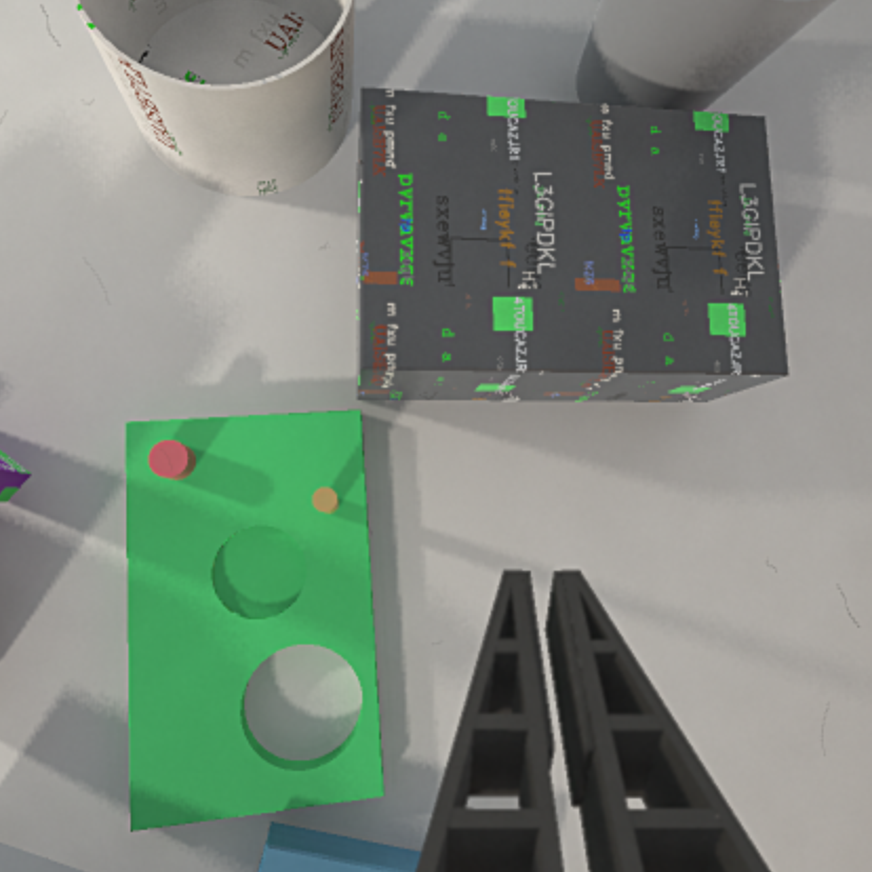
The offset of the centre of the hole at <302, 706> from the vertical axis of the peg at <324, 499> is 6.4 centimetres.
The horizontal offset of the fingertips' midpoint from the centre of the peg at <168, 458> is 9.7 centimetres.
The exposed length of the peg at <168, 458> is 1.2 centimetres.
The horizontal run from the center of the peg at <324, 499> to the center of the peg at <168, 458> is 5.1 centimetres.
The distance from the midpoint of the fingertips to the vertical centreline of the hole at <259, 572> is 6.4 centimetres.
